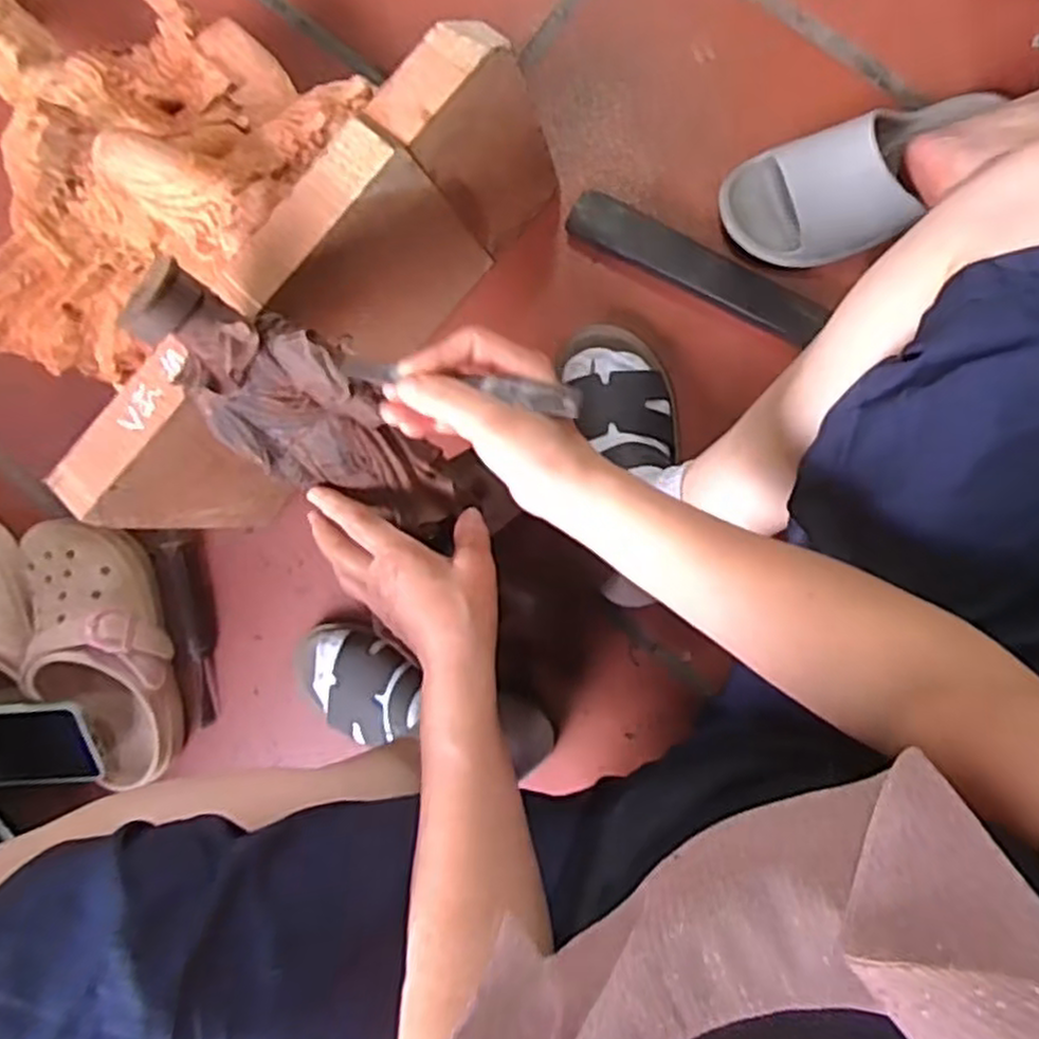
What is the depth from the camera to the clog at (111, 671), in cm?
69.0
